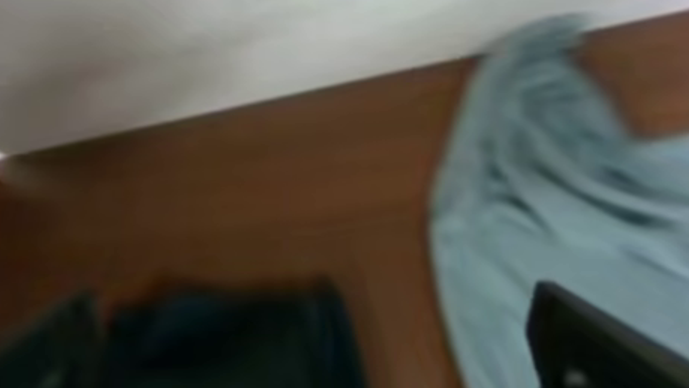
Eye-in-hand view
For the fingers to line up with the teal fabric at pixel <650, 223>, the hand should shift 28.1cm to the right.
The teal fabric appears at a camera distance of 40.6cm.
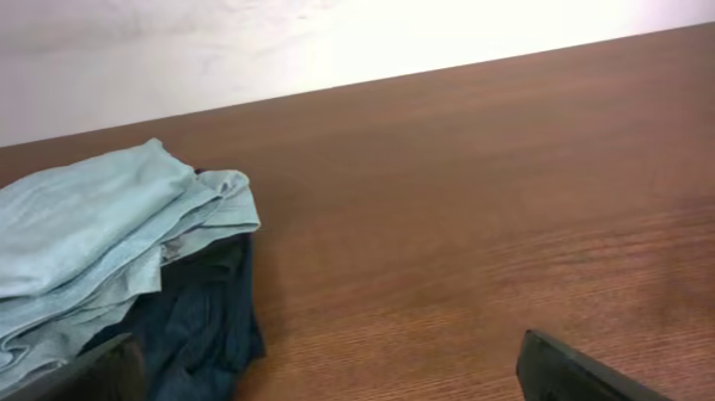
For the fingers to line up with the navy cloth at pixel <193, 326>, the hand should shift 9.2cm to the left.
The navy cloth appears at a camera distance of 25.4cm.
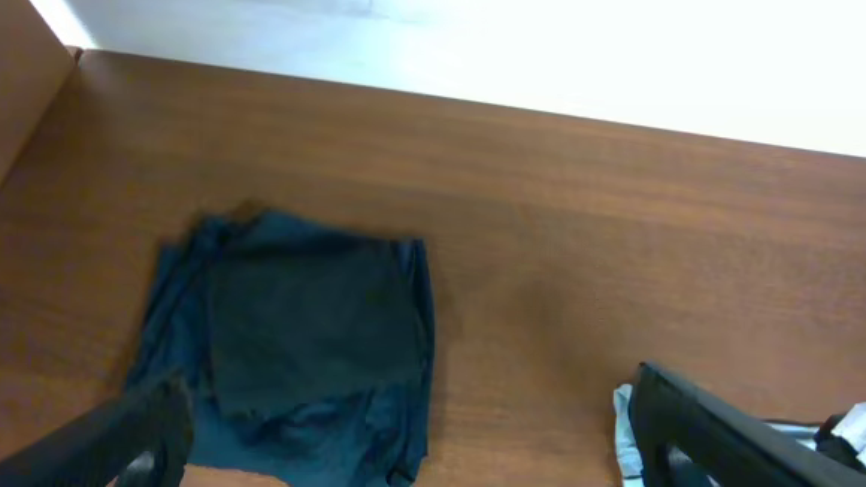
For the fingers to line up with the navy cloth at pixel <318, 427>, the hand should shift 8.6cm to the left.
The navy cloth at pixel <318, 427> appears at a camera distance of 43.2cm.
